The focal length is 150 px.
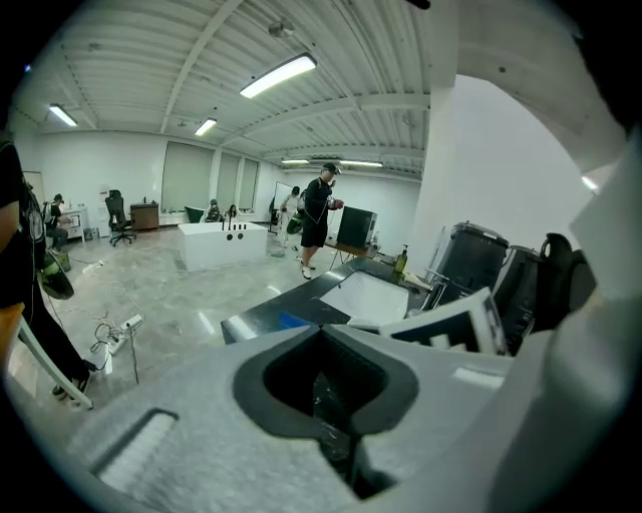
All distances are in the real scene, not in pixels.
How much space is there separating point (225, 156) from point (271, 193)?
2.02 m

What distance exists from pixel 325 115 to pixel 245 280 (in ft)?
10.74

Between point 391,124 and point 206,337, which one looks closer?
point 206,337

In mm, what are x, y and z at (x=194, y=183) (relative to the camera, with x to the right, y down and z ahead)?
(-3793, -2122, 3472)

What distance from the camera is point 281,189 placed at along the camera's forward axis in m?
4.72

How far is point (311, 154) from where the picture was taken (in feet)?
13.53

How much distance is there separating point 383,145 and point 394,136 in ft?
1.74

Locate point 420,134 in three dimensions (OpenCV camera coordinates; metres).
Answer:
(1.868, -2.275, 2.101)

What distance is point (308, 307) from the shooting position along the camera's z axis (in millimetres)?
454

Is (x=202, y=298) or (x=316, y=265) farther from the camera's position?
(x=316, y=265)

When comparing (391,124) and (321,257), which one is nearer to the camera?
(391,124)

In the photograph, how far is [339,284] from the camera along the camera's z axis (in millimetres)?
664

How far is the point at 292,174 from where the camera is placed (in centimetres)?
518.2

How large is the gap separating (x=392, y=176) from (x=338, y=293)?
4.74 meters

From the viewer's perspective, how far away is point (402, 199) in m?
4.14

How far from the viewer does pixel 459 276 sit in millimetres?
1139

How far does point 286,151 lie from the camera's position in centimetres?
445.3

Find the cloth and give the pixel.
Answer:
[292, 322]
